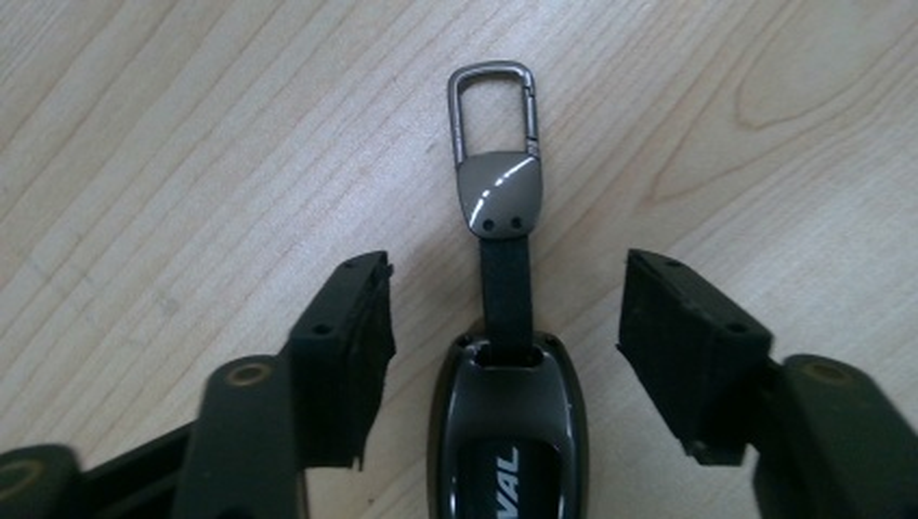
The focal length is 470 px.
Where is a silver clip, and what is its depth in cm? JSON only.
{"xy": [494, 111], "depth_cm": 12.0}
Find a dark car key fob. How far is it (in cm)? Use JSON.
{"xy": [509, 433], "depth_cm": 11.6}
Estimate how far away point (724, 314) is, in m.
0.073
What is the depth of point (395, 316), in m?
0.130
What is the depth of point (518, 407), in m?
0.115
